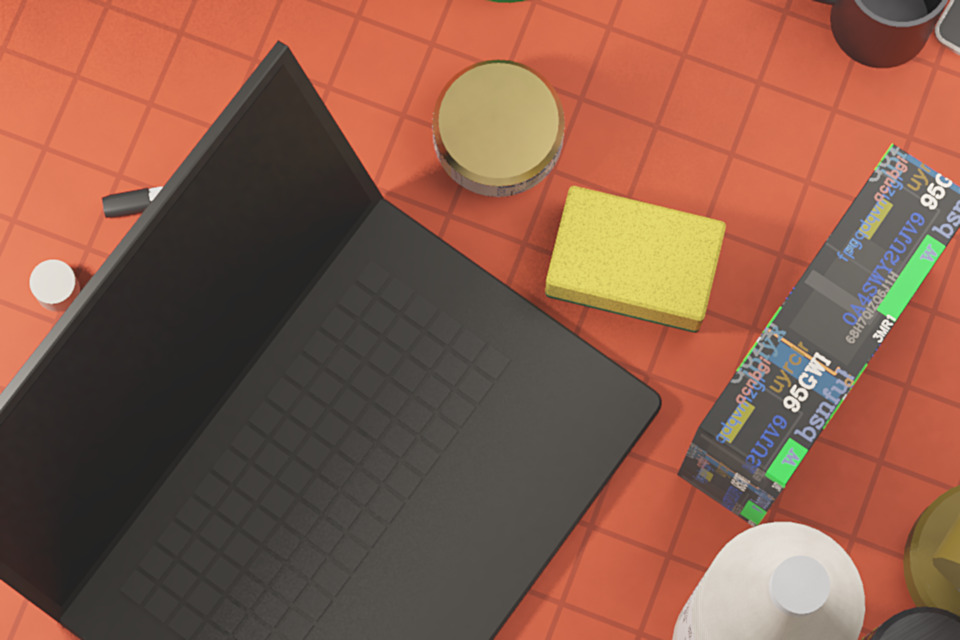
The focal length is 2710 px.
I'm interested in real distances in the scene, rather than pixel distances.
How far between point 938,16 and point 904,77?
0.073 m

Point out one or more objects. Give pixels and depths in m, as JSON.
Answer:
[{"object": "laptop", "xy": [298, 411], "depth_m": 1.717}, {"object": "bottle", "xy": [776, 589], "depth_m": 1.394}]

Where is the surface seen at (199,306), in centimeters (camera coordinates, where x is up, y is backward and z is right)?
(0.8, -163.1, -16.9)

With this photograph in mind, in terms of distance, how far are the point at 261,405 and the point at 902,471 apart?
0.410m

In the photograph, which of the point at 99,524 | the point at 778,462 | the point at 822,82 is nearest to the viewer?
the point at 778,462

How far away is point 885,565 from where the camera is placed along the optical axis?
5.608ft

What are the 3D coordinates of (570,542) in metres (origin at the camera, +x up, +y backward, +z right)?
(-0.141, -1.712, 0.057)

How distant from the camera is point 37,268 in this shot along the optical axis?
5.662ft

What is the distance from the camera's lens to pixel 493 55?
5.850ft

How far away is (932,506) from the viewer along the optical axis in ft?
5.527

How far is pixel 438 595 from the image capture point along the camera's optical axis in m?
1.692

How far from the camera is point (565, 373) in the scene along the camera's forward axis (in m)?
1.724

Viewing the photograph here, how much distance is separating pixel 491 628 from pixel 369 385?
17.3cm

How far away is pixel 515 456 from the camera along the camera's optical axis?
1.712 m

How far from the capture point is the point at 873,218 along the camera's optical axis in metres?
1.585

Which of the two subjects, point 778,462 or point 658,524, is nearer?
point 778,462

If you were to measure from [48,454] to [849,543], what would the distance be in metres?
0.507

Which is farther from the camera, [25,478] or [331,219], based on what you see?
[331,219]
